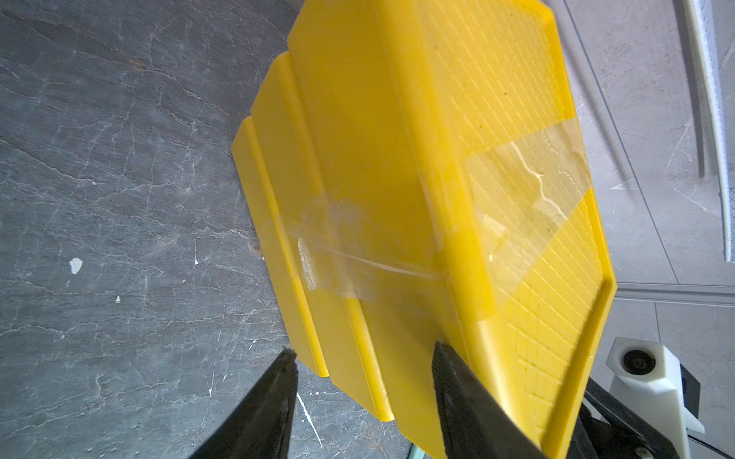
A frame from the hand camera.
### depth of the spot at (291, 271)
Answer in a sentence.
Its depth is about 20.3 centimeters.

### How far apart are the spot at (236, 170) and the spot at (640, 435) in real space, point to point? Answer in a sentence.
It's about 34.2 centimeters.

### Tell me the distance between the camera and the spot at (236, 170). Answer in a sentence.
I'd say 25.4 centimeters.

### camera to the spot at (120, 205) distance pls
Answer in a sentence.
It's 20.0 centimeters away.

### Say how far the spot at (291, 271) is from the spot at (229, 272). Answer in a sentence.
The distance is about 7.7 centimeters.

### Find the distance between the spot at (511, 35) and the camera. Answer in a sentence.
The spot at (511, 35) sits about 14.3 centimeters away.

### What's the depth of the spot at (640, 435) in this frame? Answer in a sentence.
It's 14.4 centimeters away.

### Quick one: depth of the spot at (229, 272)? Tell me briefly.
Roughly 23.9 centimeters.

